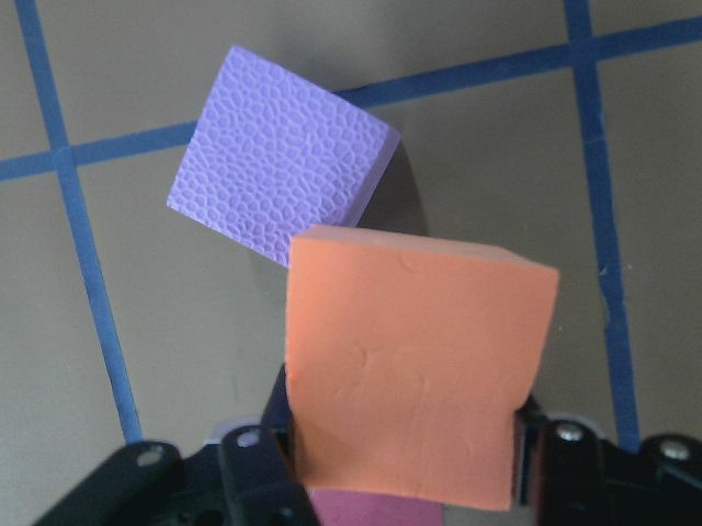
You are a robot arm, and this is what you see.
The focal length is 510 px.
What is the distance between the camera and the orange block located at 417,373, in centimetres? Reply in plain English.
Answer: The camera is 12.6 cm from the orange block located at 417,373.
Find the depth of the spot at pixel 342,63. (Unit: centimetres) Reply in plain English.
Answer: Looks like 22.6 cm.
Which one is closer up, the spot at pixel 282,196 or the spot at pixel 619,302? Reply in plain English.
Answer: The spot at pixel 282,196 is closer.
